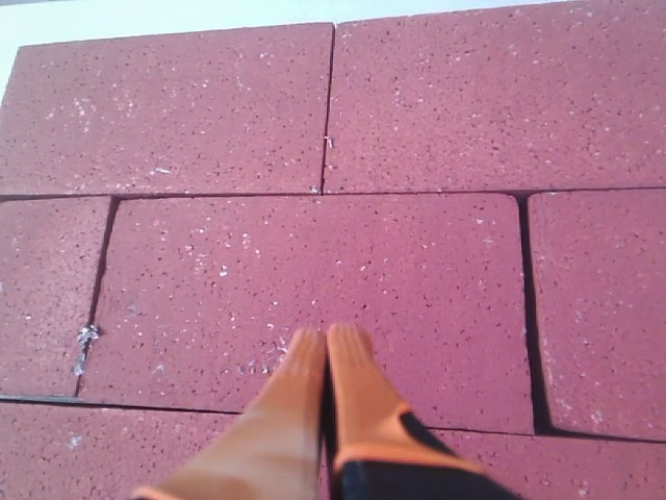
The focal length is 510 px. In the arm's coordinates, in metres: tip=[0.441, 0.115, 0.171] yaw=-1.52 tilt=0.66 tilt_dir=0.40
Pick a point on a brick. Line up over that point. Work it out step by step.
Brick: at (597, 242)
Where the gripper would land: (396, 365)
Offset right in the picture ≈ 0.098 m
Offset up in the picture ≈ 0.060 m
Picture right, in the arm's axes = (cos(yaw), sin(yaw)) = (cos(-1.52), sin(-1.52)) = (0.051, -0.999)
Picture up, in the arm's axes = (-sin(yaw), cos(yaw)) = (0.999, 0.051)
Move = offset right × picture right + offset up × picture up = 0.098 × (0.051, -0.999) + 0.060 × (0.999, 0.051) = (0.065, -0.095) m
New position = tip + move = (0.441, 0.115) + (0.065, -0.095) = (0.506, 0.020) m
Distance to move = √(0.065² + (-0.095)²) = 0.115 m
Lined up already (within 0.02 m)? 0.115 ≥ 0.02, so no
